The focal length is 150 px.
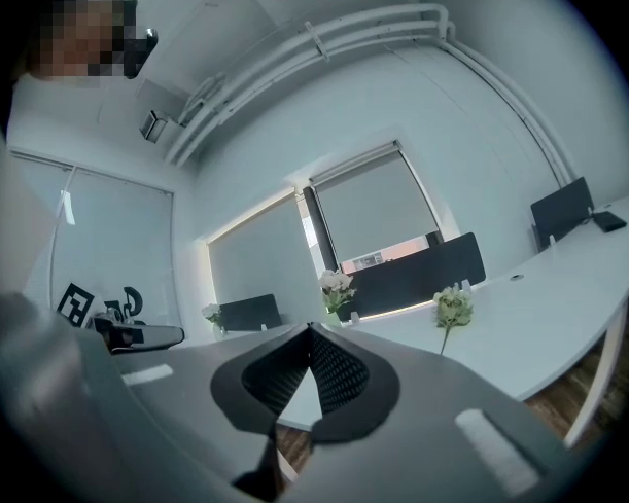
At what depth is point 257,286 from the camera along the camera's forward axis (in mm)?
1252

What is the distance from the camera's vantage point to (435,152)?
0.640 meters

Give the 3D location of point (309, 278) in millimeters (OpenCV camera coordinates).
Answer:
(-36, 186, 1066)

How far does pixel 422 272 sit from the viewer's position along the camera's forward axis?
608 mm

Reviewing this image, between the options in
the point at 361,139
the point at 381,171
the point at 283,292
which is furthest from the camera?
the point at 283,292

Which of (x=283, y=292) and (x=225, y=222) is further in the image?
(x=225, y=222)

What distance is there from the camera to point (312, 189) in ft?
3.937

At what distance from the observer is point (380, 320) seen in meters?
0.652

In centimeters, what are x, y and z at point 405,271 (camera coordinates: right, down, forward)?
(41.0, 9.0, 64.1)

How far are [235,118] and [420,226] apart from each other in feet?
7.143

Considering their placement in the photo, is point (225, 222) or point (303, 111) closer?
point (303, 111)

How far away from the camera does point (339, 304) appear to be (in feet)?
1.971

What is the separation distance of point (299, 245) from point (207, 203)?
3.860ft

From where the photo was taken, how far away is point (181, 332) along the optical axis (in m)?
0.160

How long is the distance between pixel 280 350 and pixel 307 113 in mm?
1466

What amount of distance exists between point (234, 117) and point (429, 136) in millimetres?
1972

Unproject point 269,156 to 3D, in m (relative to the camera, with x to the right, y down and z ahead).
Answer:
(-0.362, -0.754, 1.092)

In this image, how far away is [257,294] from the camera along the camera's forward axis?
4.092ft

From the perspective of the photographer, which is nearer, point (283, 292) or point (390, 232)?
point (390, 232)

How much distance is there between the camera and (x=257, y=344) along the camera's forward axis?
0.070 m

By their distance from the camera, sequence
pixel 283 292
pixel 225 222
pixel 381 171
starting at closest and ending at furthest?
pixel 381 171 < pixel 283 292 < pixel 225 222

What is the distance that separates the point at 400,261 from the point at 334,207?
1.996 feet

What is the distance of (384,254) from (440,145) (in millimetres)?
755
